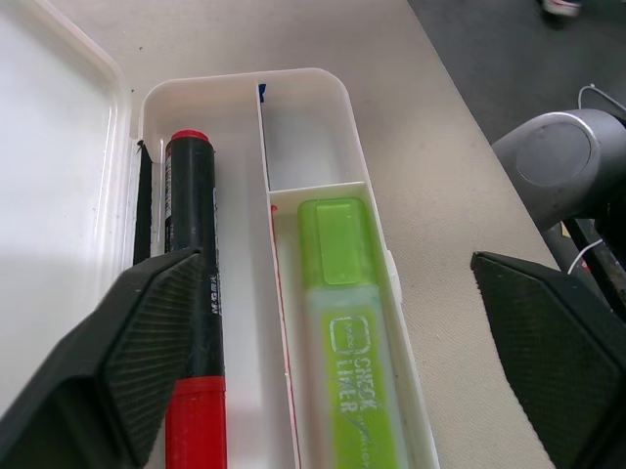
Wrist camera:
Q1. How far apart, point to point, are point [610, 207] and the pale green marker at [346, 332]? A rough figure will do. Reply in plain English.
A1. The straight-line distance between point [610, 207] and the pale green marker at [346, 332] is 0.31 m.

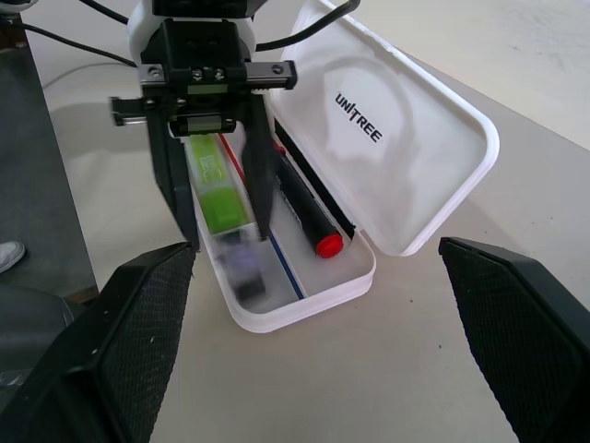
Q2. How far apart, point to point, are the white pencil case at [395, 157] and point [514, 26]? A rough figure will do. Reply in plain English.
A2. The straight-line distance between the white pencil case at [395, 157] and point [514, 26] is 0.48 m.

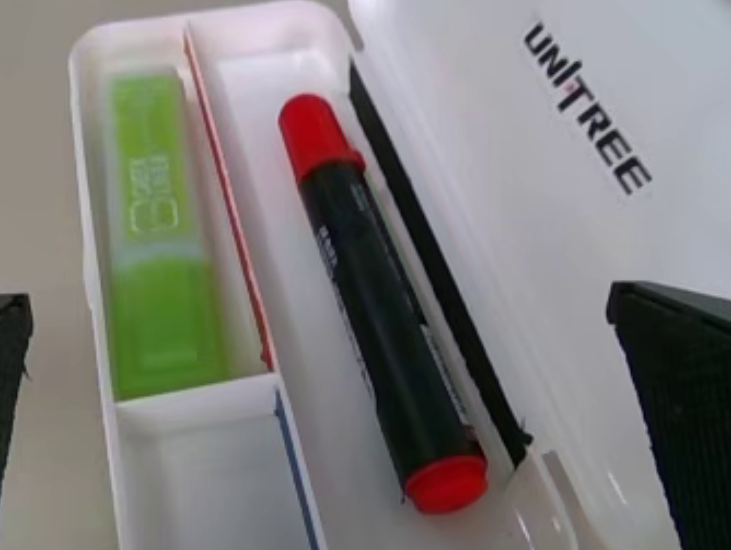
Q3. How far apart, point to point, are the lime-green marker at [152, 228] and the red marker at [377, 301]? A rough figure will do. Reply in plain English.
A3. The straight-line distance between the lime-green marker at [152, 228] and the red marker at [377, 301] is 0.06 m.

